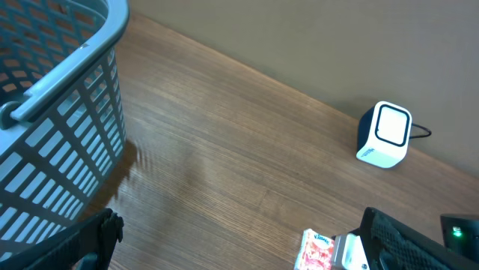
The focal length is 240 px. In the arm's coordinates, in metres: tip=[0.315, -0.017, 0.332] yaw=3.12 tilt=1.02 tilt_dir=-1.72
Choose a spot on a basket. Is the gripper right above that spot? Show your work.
Basket: pixel (62, 124)
Spot straight below the gripper: (194, 267)
Error right in the image ~ -0.146 m
Error up in the image ~ 0.107 m
Image right, in the arm's axes = (cos(yaw), sin(yaw)) = (cos(3.12), sin(3.12)) = (-1.000, 0.022)
Image up, in the arm's axes = (-sin(yaw), cos(yaw)) = (-0.022, -1.000)
Move = error right * image right + error up * image up = -0.146 * (-1.000, 0.022) + 0.107 * (-0.022, -1.000) = (0.144, -0.110) m
New position = tip + move = (0.315, -0.017) + (0.144, -0.110) = (0.459, -0.127) m
Distance to move = sqrt(0.144**2 + (-0.110)**2) = 0.181 m
Lined up (within 0.02 m)? 0.181 >= 0.02, so no
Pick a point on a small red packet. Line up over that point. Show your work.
Small red packet: pixel (315, 255)
Spot straight below the gripper: (194, 267)
Error right in the image ~ 0.194 m
Error up in the image ~ 0.018 m
Image right, in the arm's axes = (cos(yaw), sin(yaw)) = (cos(3.12), sin(3.12)) = (-1.000, 0.022)
Image up, in the arm's axes = (-sin(yaw), cos(yaw)) = (-0.022, -1.000)
Move = error right * image right + error up * image up = 0.194 * (-1.000, 0.022) + 0.018 * (-0.022, -1.000) = (-0.194, -0.014) m
New position = tip + move = (0.315, -0.017) + (-0.194, -0.014) = (0.121, -0.031) m
Distance to move = sqrt((-0.194)**2 + (-0.014)**2) = 0.195 m
Lined up before moving (within 0.02 m)? 0.195 >= 0.02, so no
